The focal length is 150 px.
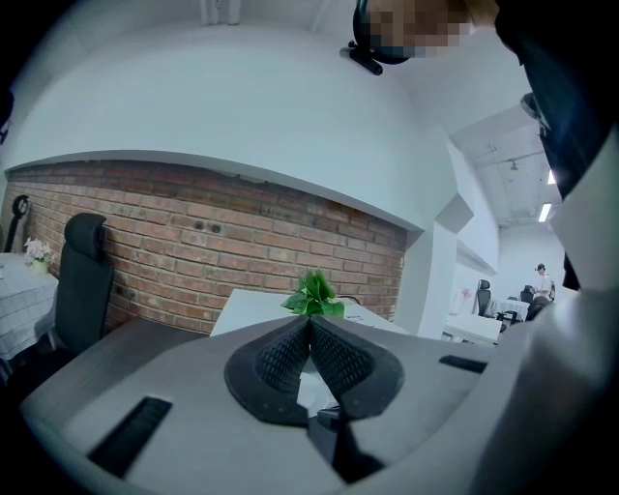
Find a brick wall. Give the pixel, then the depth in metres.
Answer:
(194, 252), 0.477 metres

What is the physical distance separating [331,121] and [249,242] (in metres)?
0.643

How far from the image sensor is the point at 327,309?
30.1cm

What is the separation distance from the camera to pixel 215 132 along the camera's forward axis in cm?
38.0

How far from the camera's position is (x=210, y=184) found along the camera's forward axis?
0.495 meters

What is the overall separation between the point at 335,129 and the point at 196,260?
0.796 m

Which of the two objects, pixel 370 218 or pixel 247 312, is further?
pixel 370 218

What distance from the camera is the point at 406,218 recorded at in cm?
67.6

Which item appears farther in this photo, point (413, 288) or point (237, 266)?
point (413, 288)

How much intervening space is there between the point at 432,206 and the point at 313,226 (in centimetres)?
74.2

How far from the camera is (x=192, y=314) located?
1.510ft

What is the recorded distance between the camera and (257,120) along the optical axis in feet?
1.410

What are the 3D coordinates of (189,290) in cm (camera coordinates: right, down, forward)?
(-47.0, 17.6, 46.3)

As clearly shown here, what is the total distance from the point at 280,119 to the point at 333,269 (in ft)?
2.243

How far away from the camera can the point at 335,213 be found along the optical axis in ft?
2.259

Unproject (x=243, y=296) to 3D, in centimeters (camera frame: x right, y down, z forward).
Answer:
(-19.4, 14.9, 39.5)

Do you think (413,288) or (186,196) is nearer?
(186,196)

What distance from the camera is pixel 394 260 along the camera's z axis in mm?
832
